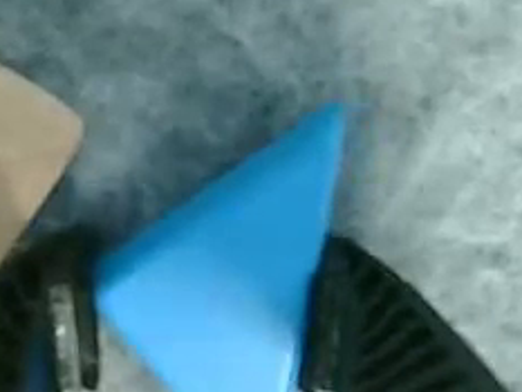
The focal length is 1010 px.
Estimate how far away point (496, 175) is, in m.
0.117
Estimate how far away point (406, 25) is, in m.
0.111
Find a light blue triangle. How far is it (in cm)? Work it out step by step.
Position in the image: (218, 267)
Edge pixels: (102, 266), (307, 304)
Apparent span = √((307 − 102)² + (304 − 266)²) = 208 px
Real span ≈ 2.3 cm
Distance = focal length × real span / apparent span = 1010 × 2.3 / 208 = 11.2 cm
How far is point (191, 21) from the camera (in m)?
0.111
